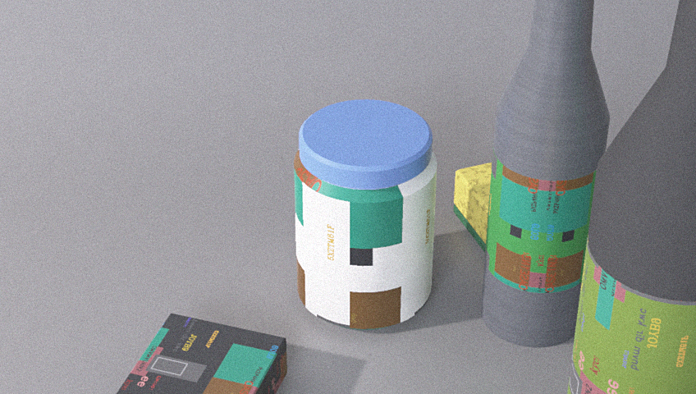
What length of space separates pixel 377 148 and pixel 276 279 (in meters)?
0.133

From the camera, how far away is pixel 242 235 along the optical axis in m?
0.840

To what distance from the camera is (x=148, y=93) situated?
3.238ft

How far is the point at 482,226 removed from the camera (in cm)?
81.8

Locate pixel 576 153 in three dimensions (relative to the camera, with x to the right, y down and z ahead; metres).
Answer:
(0.118, -0.023, 0.677)

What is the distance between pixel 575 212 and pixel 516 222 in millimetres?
32

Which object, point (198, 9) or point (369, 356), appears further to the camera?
point (198, 9)

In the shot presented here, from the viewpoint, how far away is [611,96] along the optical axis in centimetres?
98.3

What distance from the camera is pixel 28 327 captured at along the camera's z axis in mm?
766

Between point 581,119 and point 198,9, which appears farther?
point 198,9

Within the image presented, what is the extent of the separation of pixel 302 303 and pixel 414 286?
7.3cm

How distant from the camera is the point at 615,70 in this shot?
1.016 meters

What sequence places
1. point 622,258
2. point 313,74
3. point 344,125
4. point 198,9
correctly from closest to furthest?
point 622,258 < point 344,125 < point 313,74 < point 198,9

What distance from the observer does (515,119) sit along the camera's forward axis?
26.74 inches

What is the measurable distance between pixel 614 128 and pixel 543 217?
26.9 centimetres

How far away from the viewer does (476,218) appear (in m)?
0.825

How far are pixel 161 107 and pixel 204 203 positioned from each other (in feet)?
0.429

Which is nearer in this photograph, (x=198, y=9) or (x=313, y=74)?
(x=313, y=74)

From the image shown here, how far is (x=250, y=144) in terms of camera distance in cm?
92.8

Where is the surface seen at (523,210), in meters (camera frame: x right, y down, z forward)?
(0.093, 0.007, 0.701)

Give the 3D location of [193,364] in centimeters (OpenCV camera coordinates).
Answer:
(-8.2, 8.9, 69.9)

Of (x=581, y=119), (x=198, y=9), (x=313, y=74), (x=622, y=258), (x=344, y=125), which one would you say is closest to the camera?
(x=622, y=258)

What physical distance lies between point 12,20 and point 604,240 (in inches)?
26.41
